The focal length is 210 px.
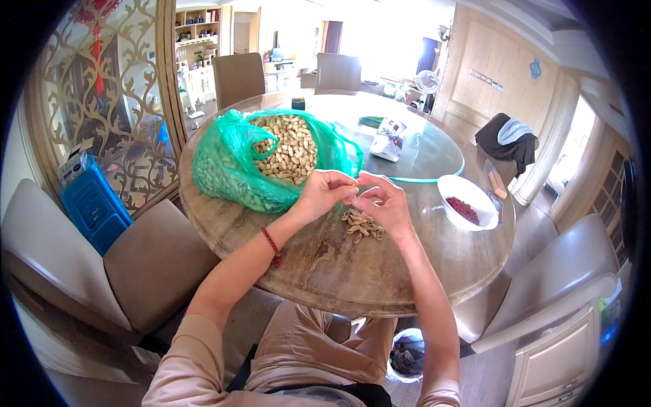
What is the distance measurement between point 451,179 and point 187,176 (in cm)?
77.1

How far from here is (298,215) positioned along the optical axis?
0.331 m

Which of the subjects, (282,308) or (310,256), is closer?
(310,256)

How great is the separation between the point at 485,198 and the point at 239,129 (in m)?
0.662

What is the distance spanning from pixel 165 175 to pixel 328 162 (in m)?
1.948

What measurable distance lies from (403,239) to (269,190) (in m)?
0.256

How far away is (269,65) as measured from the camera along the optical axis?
11.993ft

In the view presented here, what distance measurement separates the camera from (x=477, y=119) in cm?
181.3

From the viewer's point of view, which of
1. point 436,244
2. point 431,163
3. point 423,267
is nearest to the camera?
point 423,267

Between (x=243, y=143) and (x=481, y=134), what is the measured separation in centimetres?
161.7

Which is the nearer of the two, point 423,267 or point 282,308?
point 423,267

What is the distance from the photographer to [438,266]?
0.375 meters

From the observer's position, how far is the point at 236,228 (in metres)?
0.406

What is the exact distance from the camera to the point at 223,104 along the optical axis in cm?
130.3

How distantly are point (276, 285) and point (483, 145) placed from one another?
1.579 metres

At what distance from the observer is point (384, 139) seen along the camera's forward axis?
54.5 centimetres

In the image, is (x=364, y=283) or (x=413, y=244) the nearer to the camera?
(x=413, y=244)

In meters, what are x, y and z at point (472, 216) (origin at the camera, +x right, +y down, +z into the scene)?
(0.420, 0.021, 0.456)

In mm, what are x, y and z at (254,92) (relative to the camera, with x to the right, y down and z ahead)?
(-493, -882, 1359)

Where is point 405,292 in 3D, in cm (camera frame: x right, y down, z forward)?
(15.8, 15.3, 33.7)

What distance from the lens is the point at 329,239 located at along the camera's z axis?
1.346ft

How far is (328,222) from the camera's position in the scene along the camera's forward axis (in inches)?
17.42

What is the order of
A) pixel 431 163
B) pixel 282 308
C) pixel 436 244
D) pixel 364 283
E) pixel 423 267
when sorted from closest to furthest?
pixel 423 267
pixel 364 283
pixel 436 244
pixel 282 308
pixel 431 163
